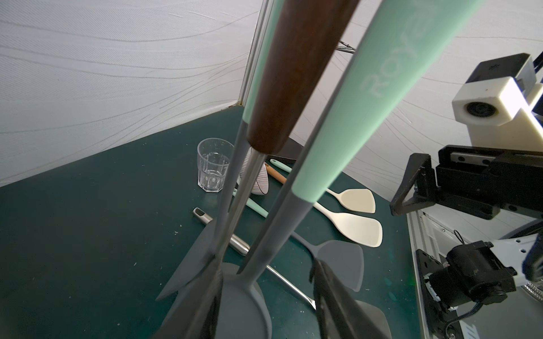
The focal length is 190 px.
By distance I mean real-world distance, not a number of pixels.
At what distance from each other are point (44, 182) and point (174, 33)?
354 mm

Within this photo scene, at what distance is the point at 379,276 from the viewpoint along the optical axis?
0.416 meters

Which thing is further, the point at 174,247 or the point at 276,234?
the point at 174,247

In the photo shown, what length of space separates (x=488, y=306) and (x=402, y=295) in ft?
0.822

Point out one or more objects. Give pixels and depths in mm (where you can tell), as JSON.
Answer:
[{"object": "tumbler", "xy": [212, 164]}, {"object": "spatula", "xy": [367, 97], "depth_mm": 51}, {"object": "brown handle", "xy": [293, 73], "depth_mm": 59}, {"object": "cream spatulas", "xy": [357, 227], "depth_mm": 463}]

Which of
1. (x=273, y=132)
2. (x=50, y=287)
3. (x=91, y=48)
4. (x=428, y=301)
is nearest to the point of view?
(x=273, y=132)

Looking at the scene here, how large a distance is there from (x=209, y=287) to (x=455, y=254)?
0.526 m

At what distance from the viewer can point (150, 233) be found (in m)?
0.321

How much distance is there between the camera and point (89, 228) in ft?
0.969

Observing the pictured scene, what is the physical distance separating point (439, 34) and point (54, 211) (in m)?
0.459

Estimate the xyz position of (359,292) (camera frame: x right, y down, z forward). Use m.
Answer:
(0.181, 0.239, 0.375)

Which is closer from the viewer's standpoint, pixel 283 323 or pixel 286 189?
pixel 286 189

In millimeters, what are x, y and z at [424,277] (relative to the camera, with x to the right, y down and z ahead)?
(366, 252, 446)

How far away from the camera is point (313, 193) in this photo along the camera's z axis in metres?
0.073

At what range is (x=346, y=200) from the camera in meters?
0.545

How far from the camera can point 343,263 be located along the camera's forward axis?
0.376 m

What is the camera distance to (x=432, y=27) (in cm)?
4.1

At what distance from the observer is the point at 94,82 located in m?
0.337
